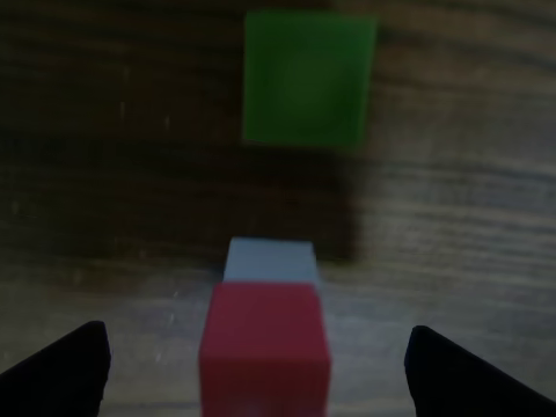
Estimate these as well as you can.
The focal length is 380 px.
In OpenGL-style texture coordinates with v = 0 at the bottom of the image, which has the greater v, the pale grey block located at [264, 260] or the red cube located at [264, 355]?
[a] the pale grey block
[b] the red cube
a
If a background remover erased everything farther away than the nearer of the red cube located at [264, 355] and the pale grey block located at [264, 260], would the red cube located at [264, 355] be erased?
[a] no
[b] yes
a
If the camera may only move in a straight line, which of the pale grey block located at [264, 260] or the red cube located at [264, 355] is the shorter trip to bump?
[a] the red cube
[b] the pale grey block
a
